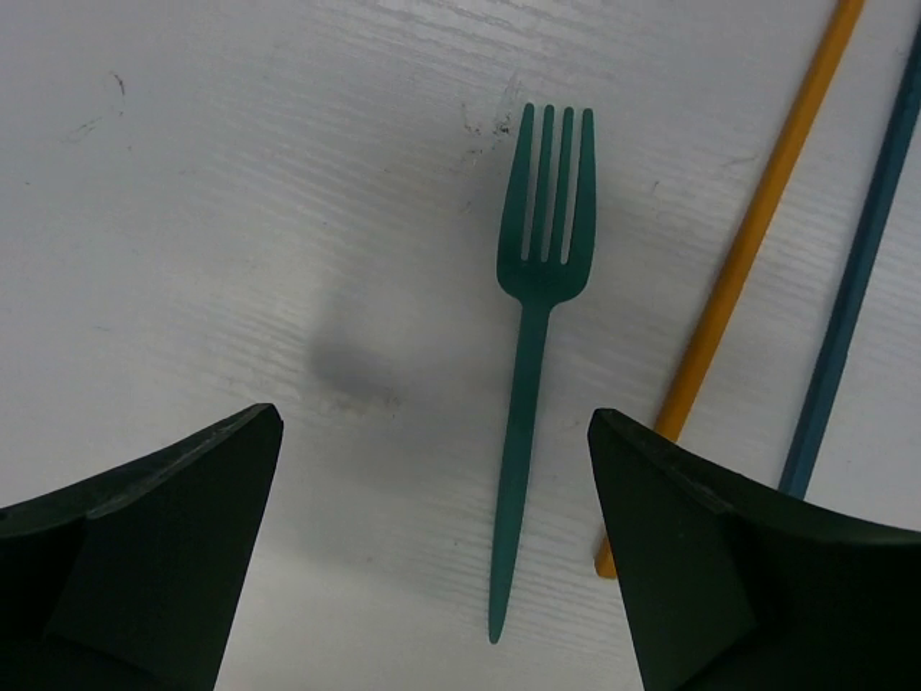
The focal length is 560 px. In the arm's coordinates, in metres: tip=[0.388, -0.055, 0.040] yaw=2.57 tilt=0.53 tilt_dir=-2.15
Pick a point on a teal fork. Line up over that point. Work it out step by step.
Teal fork: at (525, 390)
Spot straight below the gripper: (436, 388)
Error right in the image ≈ 0.027 m
Error up in the image ≈ 0.001 m
Image right, in the arm's axes = (cos(yaw), sin(yaw)) = (cos(2.57), sin(2.57)) = (-0.841, 0.541)
Image up, in the arm's axes = (-sin(yaw), cos(yaw)) = (-0.541, -0.841)
Move = error right · image right + error up · image up = 0.027 · (-0.841, 0.541) + 0.001 · (-0.541, -0.841) = (-0.023, 0.014) m
Goal = tip + move = (0.388, -0.055) + (-0.023, 0.014) = (0.365, -0.041) m
Length of the move = √((-0.023)² + 0.014²) = 0.027 m
Lined up to begin with (within 0.02 m)? 0.027 ≥ 0.02, so no
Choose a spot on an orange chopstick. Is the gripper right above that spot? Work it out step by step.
Orange chopstick: at (749, 245)
Spot straight below the gripper: (436, 388)
Error right in the image ≈ 0.083 m
Error up in the image ≈ 0.045 m
Image right, in the arm's axes = (cos(yaw), sin(yaw)) = (cos(2.57), sin(2.57)) = (-0.841, 0.541)
Image up, in the arm's axes = (-sin(yaw), cos(yaw)) = (-0.541, -0.841)
Move = error right · image right + error up · image up = 0.083 · (-0.841, 0.541) + 0.045 · (-0.541, -0.841) = (-0.094, 0.007) m
Goal = tip + move = (0.388, -0.055) + (-0.094, 0.007) = (0.294, -0.048) m
Length of the move = √((-0.094)² + 0.007²) = 0.094 m
Lined up (within 0.02 m)? 0.094 ≥ 0.02, so no
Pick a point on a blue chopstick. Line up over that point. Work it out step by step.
Blue chopstick: at (856, 275)
Spot straight below the gripper: (436, 388)
Error right in the image ≈ 0.113 m
Error up in the image ≈ 0.037 m
Image right, in the arm's axes = (cos(yaw), sin(yaw)) = (cos(2.57), sin(2.57)) = (-0.841, 0.541)
Image up, in the arm's axes = (-sin(yaw), cos(yaw)) = (-0.541, -0.841)
Move = error right · image right + error up · image up = 0.113 · (-0.841, 0.541) + 0.037 · (-0.541, -0.841) = (-0.115, 0.030) m
Goal = tip + move = (0.388, -0.055) + (-0.115, 0.030) = (0.273, -0.025) m
Length of the move = √((-0.115)² + 0.030²) = 0.119 m
Lined up to begin with (within 0.02 m)? 0.119 ≥ 0.02, so no
